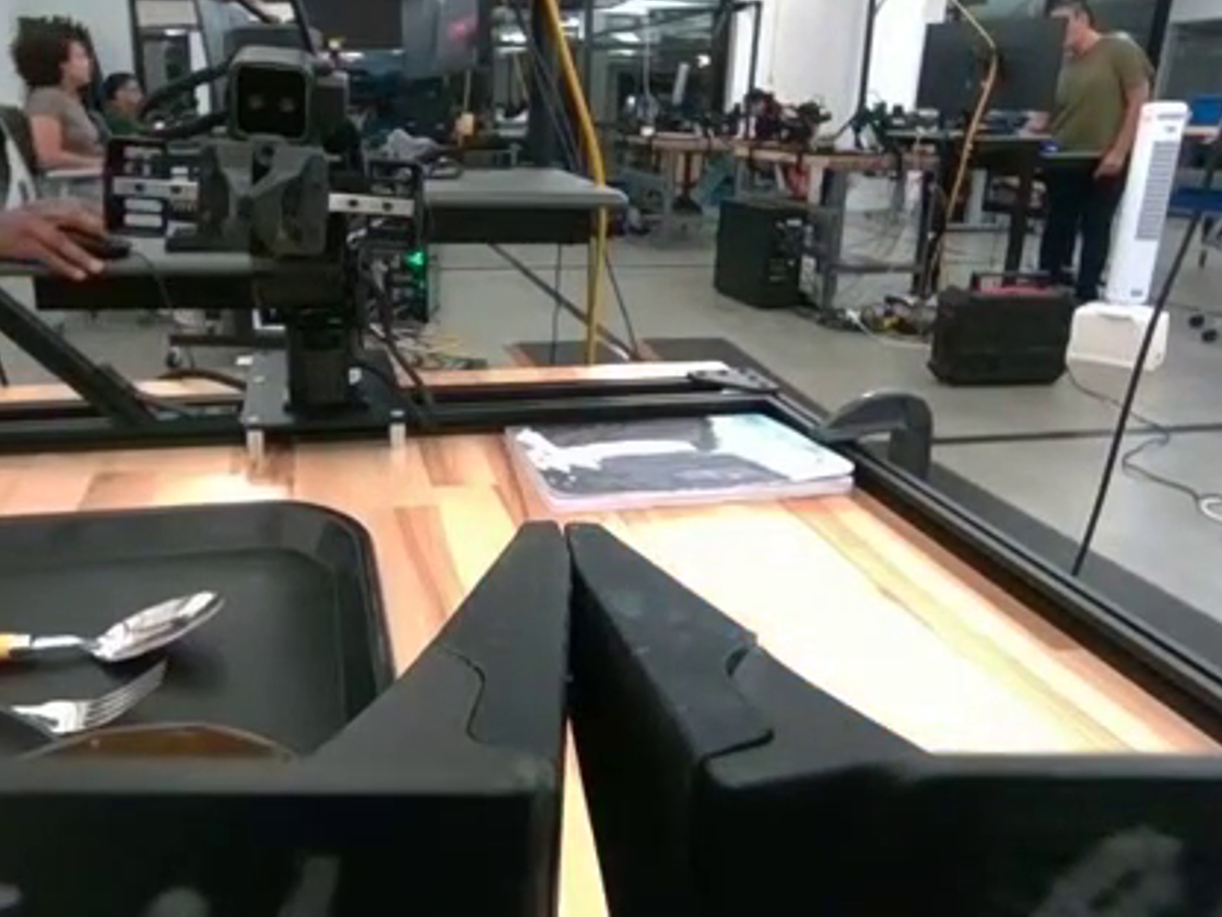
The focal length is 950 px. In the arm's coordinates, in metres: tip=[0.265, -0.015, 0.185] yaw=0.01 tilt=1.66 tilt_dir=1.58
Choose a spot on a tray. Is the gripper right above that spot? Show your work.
Tray: pixel (283, 668)
Going straight down, the gripper lands: below the image
Error right in the image ≈ -0.097 m
Error up in the image ≈ 0.296 m
Image right, in the arm's axes = (cos(yaw), sin(yaw)) = (cos(0.01), sin(0.01)) = (1.000, 0.010)
Image up, in the arm's axes = (-sin(yaw), cos(yaw)) = (-0.010, 1.000)
Move = error right · image right + error up · image up = -0.097 · (1.000, 0.010) + 0.296 · (-0.010, 1.000) = (-0.100, 0.295) m
Target = tip + move = (0.265, -0.015) + (-0.100, 0.295) = (0.165, 0.280) m
Distance to move = √((-0.100)² + 0.295²) = 0.311 m
Lined up (within 0.02 m)? 0.311 ≥ 0.02, so no
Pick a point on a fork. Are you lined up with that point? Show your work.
Fork: pixel (98, 709)
Going straight down, the gripper lands: below the image
Error right in the image ≈ -0.170 m
Error up in the image ≈ 0.260 m
Image right, in the arm's axes = (cos(yaw), sin(yaw)) = (cos(0.01), sin(0.01)) = (1.000, 0.010)
Image up, in the arm's axes = (-sin(yaw), cos(yaw)) = (-0.010, 1.000)
Move = error right · image right + error up · image up = -0.170 · (1.000, 0.010) + 0.260 · (-0.010, 1.000) = (-0.173, 0.258) m
Target = tip + move = (0.265, -0.015) + (-0.173, 0.258) = (0.092, 0.243) m
Distance to move = √((-0.173)² + 0.258²) = 0.311 m
Lined up (within 0.02 m)? 0.311 ≥ 0.02, so no
